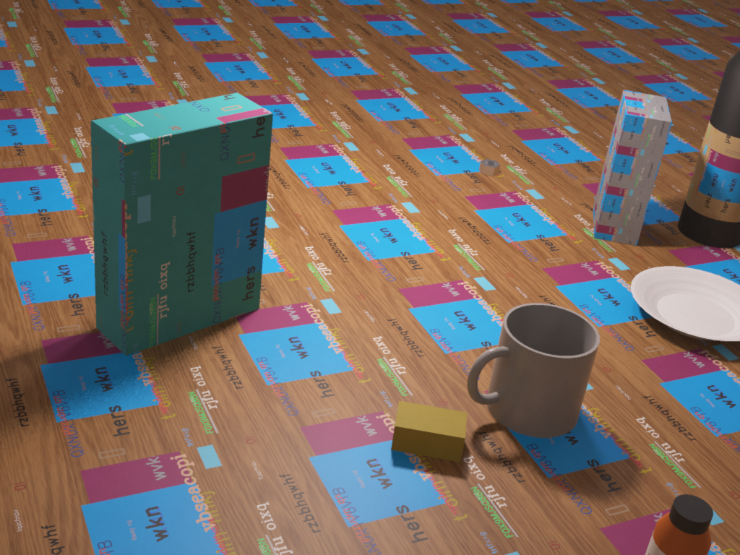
What is the length of the block @ (429, 431) at its widest or tallest, whichever is longer?
[A] 10.6 cm [B] 6.4 cm
=> [B] 6.4 cm
Could you estimate how far the block @ (429, 431) is from the camera?
[A] 46.3 cm [B] 90.9 cm
=> [B] 90.9 cm
Am I right that the block @ (429, 431) is wider than 2 cm?
[A] Yes [B] No
=> [A] Yes
The box @ (178, 217) — how wide is it in reality?
[A] 8.3 cm [B] 4.0 cm [C] 35.5 cm [D] 17.2 cm
=> [D] 17.2 cm
